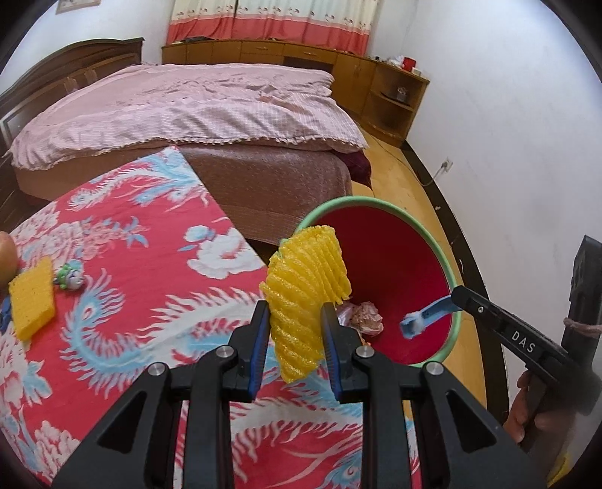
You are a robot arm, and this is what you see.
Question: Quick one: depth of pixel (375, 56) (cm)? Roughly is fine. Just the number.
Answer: 211

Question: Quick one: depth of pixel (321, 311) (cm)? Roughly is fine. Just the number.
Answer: 11

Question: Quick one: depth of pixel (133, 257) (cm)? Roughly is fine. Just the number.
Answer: 19

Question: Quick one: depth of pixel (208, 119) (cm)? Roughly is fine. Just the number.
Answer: 57

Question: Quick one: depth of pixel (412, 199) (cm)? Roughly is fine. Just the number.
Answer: 143

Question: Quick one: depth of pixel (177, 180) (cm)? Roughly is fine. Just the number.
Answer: 28

